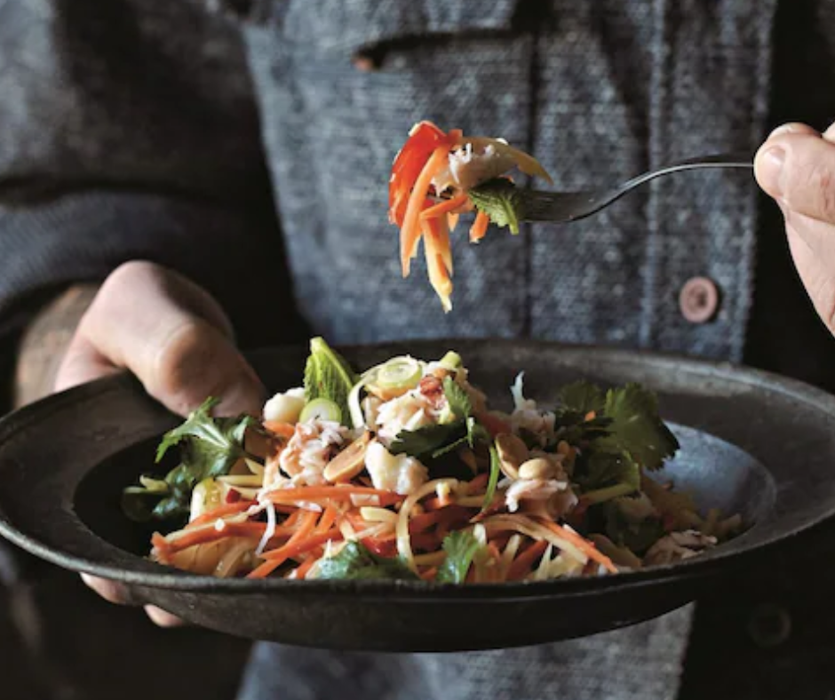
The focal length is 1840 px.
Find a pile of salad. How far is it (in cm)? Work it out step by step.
Position in the image: (420, 484)
Endpoints: (127, 489), (740, 524)
Size in pixels = sqrt((740 - 127)**2 + (524 - 489)**2) = 614 px
Physical size ~ 19.6 cm
Depth = focal length * physical size / size in pixels = 1840 * 19.6 / 614 = 58.7 cm
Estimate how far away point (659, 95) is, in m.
0.72
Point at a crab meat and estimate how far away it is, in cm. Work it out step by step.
Position in the image: (473, 167)
Endpoints: (432, 183), (509, 153)
Size in pixels = sqrt((509 - 432)**2 + (183 - 153)**2) = 83 px
Physical size ~ 2.7 cm
Depth = focal length * physical size / size in pixels = 1840 * 2.7 / 83 = 59.9 cm
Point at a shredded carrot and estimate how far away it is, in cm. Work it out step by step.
Position in the image: (417, 204)
Endpoints: (403, 275), (439, 146)
Size in pixels = sqrt((439 - 403)**2 + (275 - 146)**2) = 134 px
Physical size ~ 4.4 cm
Depth = focal length * physical size / size in pixels = 1840 * 4.4 / 134 = 60.4 cm
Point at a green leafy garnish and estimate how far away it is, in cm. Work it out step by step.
Position in the image: (194, 465)
Endpoints: (134, 518), (242, 415)
Size in pixels = sqrt((242 - 134)**2 + (518 - 415)**2) = 149 px
Physical size ~ 5.0 cm
Depth = focal length * physical size / size in pixels = 1840 * 5.0 / 149 = 61.7 cm
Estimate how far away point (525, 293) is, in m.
0.77
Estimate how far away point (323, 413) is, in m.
0.62
